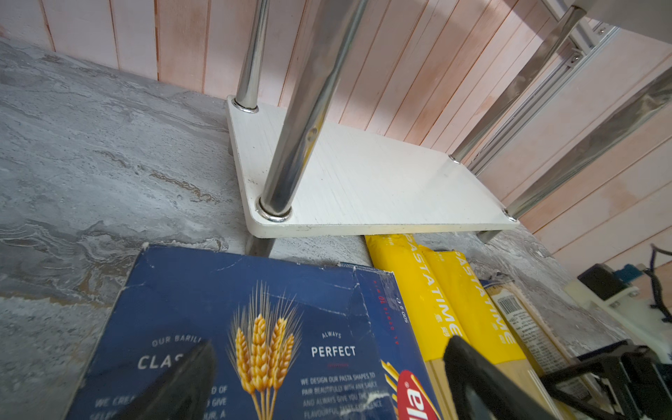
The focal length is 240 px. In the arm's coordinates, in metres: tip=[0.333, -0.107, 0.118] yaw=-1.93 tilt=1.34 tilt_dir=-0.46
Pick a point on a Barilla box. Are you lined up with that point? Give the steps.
Barilla box: at (306, 330)
Spot straight below the gripper: (302, 376)
Error right in the image ≈ 0.000 m
Error up in the image ≈ 0.022 m
Image right, in the arm's axes = (cos(yaw), sin(yaw)) = (cos(-1.93), sin(-1.93)) = (-0.352, -0.936)
Image up, in the arm's axes = (-sin(yaw), cos(yaw)) = (0.936, -0.352)
Move = error right × image right + error up × image up = 0.000 × (-0.352, -0.936) + 0.022 × (0.936, -0.352) = (0.021, -0.008) m
Target = tip + move = (0.333, -0.107) + (0.021, -0.008) = (0.354, -0.115) m
Distance to move = √(0.021² + (-0.008)²) = 0.022 m
Lined up (within 0.02 m)? 0.022 ≥ 0.02, so no
